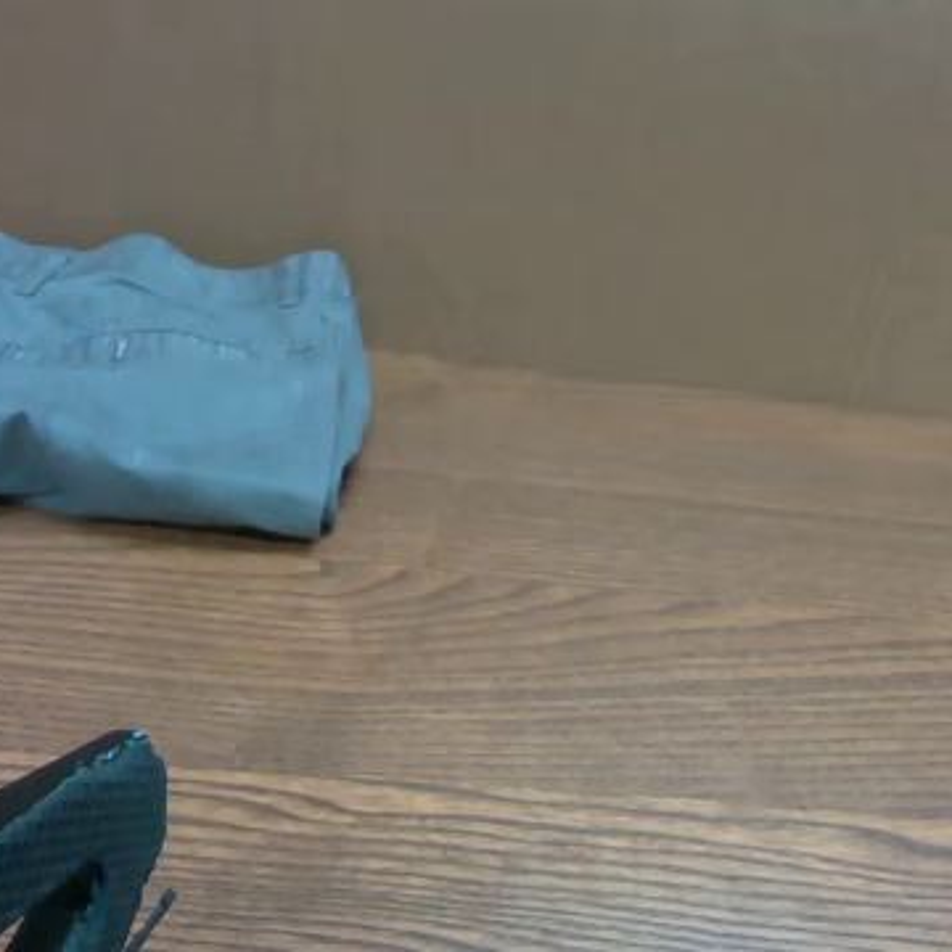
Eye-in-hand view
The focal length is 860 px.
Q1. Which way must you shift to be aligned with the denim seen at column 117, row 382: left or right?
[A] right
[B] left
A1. [B]

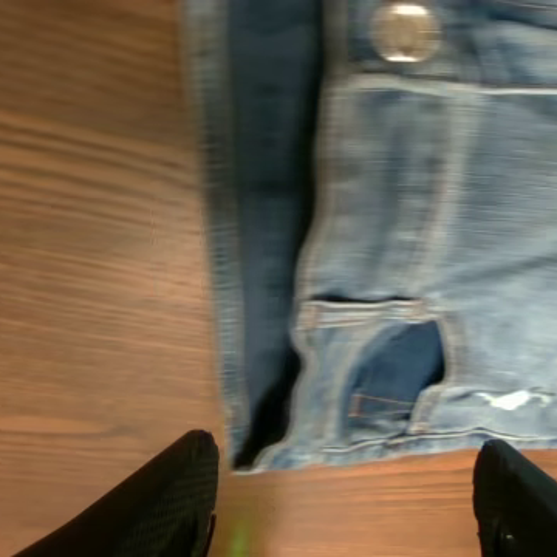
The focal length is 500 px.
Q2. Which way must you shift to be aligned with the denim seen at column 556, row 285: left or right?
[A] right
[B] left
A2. [A]

